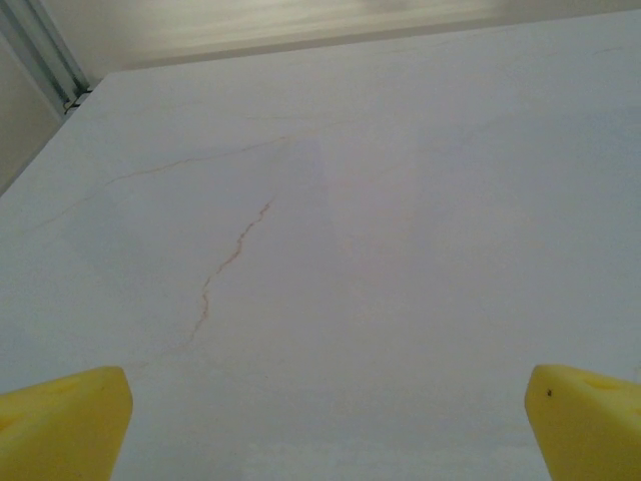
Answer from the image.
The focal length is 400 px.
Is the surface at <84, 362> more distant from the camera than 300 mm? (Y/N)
N.
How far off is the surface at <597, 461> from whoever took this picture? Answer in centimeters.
Its depth is about 7.5 cm.
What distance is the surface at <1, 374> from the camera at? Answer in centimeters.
Somewhere near 18.5 cm.
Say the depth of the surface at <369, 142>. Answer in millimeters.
The depth is 268 mm.
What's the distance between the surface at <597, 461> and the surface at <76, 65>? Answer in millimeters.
537 mm
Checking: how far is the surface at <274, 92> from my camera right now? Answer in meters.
About 0.336 m.
